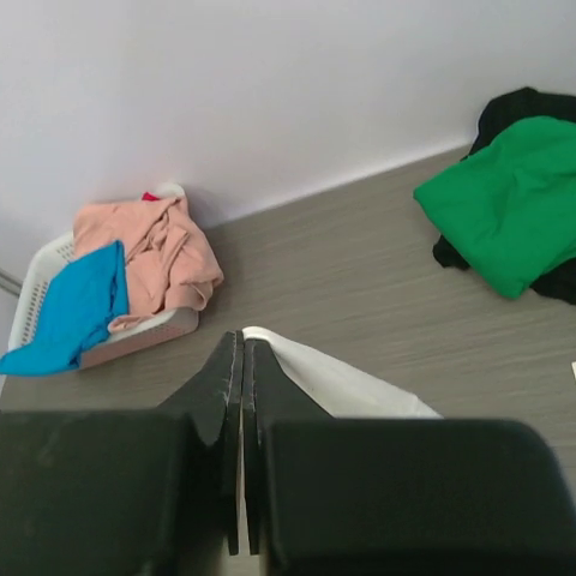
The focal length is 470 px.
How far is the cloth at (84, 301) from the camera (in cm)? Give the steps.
Physical size ~ 22.4 cm
Opposite edges: (29, 375), (123, 252)
Size in the image = sqrt((123 - 29)**2 + (375 - 252)**2) = 155 px
Depth = focal length * physical size / size in the image = 470 * 22.4 / 155 = 67.9 cm
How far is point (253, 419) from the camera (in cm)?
8.3
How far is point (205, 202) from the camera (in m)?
0.800
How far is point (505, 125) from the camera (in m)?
0.592
